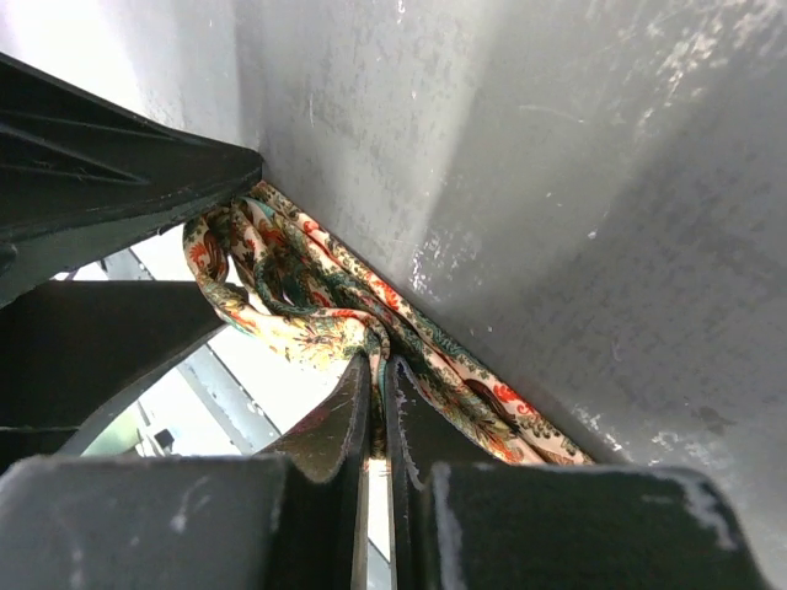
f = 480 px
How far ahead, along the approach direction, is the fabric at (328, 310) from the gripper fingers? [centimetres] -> That'd be 0.8 centimetres.
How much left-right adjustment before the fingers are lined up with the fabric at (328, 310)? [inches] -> Should be 0.6 inches left.
